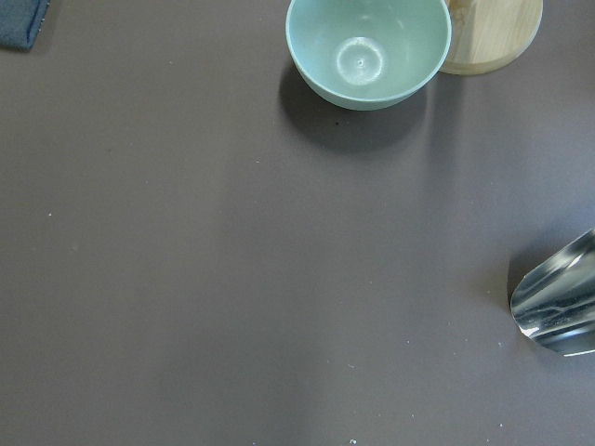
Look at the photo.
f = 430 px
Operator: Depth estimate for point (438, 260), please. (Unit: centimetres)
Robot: about 36.9 cm
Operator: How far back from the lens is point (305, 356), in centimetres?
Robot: about 35.7 cm
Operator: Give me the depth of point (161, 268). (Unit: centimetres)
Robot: about 37.2 cm
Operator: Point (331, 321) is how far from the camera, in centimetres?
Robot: about 36.2 cm
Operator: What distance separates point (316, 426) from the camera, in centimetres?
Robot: about 34.7 cm
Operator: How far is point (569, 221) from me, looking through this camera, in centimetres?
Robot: about 37.2 cm
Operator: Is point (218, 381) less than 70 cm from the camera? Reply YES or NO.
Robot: YES
